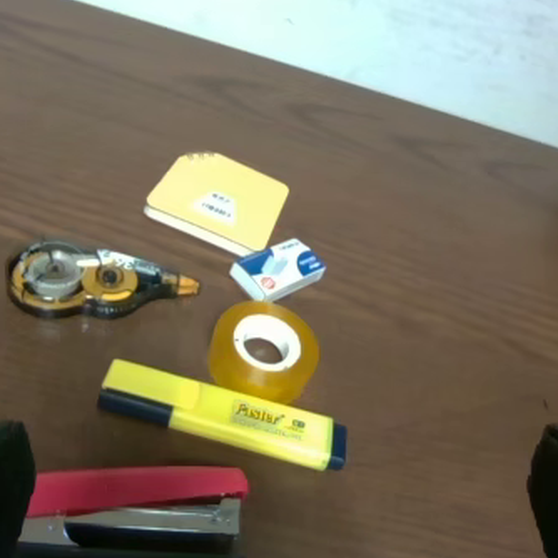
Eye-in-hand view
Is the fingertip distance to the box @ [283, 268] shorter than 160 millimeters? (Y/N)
N

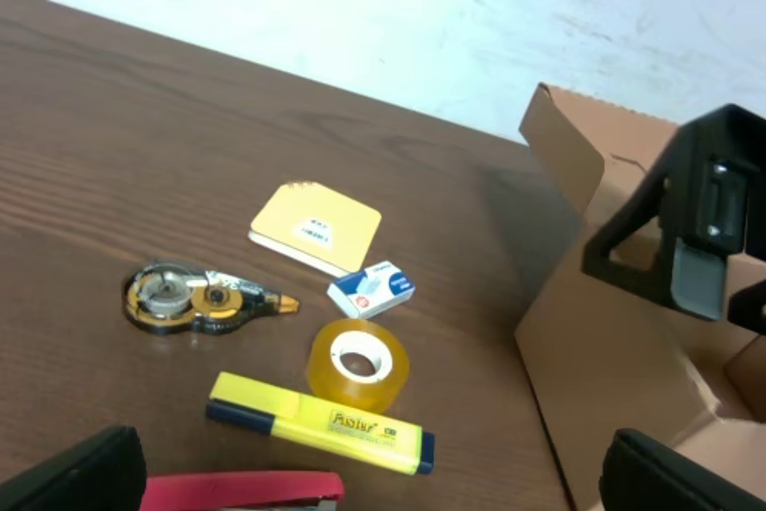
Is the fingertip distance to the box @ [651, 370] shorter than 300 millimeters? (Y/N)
Y

